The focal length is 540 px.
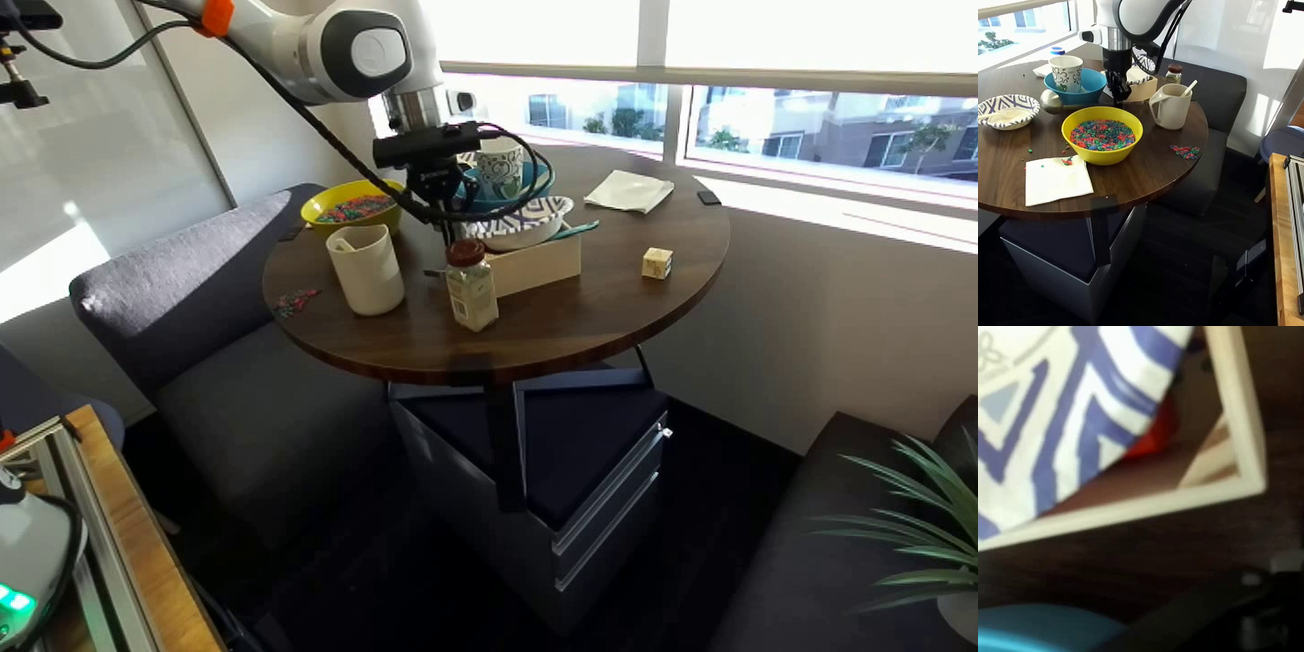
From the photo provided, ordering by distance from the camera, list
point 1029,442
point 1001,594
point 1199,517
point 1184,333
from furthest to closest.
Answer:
point 1001,594, point 1199,517, point 1029,442, point 1184,333

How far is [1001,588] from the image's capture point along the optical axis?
0.212m

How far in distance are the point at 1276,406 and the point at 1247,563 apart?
5.6 centimetres

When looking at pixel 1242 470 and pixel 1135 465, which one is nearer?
pixel 1242 470

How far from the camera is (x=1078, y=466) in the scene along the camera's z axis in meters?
0.113

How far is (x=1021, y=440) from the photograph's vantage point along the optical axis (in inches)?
4.70

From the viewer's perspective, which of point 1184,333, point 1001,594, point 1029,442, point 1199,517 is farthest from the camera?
point 1001,594

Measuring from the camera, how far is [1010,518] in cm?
11.7

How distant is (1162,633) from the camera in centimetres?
10.2

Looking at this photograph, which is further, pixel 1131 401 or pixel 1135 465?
pixel 1135 465

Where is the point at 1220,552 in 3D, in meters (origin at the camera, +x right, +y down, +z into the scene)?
(0.028, 0.022, 0.189)

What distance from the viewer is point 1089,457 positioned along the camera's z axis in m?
0.112

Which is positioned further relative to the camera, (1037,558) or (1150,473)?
(1037,558)

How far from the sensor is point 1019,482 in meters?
0.118

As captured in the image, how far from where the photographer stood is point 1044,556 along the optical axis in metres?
0.204

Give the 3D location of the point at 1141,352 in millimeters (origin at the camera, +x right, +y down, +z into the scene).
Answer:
(0, -25, 101)

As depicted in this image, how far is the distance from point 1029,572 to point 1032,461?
0.325ft

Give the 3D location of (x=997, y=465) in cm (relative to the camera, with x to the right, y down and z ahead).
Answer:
(-3.0, -0.5, 12.1)

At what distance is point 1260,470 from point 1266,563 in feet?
0.281

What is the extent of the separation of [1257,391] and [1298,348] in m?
0.018

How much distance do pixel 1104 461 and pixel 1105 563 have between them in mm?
93

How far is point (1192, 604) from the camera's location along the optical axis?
4.36 inches
